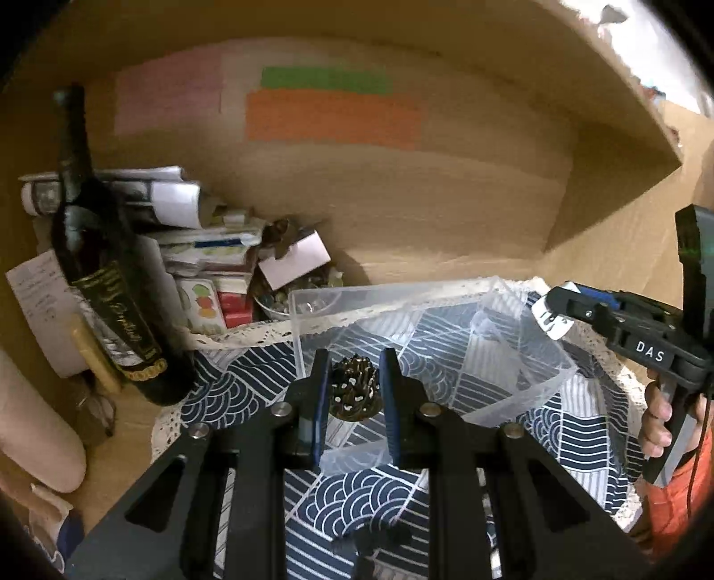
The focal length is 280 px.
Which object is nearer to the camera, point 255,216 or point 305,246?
point 305,246

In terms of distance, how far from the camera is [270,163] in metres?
0.28

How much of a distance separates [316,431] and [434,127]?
340 millimetres

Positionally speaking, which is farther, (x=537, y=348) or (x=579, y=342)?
(x=579, y=342)

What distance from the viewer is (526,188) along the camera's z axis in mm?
362

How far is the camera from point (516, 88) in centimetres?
25.5

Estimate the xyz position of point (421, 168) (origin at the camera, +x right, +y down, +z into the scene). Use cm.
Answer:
(8.2, -15.2, 32.0)

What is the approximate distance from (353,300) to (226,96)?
0.27 m

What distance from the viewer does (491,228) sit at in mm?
396

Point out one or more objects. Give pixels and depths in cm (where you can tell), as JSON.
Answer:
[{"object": "blue patterned cloth", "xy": [371, 495], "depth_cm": 17.1}, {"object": "clear plastic box", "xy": [527, 339]}, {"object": "dark wine bottle", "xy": [107, 286]}]

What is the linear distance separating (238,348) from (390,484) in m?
0.20

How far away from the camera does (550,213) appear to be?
0.40 metres

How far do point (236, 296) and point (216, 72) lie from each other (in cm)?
24.7

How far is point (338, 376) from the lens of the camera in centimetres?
13.5

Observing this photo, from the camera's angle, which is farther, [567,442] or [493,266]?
[493,266]

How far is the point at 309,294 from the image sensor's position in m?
0.26

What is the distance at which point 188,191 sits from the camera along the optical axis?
0.555ft

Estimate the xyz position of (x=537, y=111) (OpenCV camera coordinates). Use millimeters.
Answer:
(270, -265, 279)
